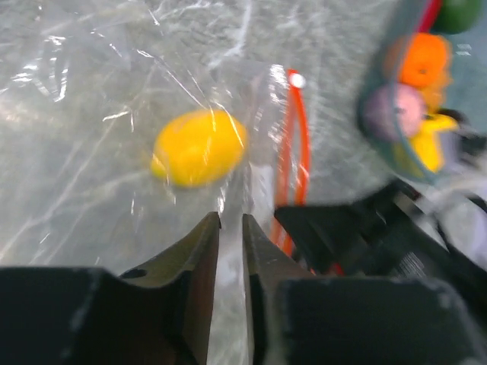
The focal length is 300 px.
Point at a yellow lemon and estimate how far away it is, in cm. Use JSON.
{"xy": [202, 144], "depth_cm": 24.2}
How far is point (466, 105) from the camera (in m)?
0.58
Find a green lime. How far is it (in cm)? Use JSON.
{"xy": [459, 15], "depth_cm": 45.3}
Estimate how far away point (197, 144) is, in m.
0.24
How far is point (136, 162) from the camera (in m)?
0.27
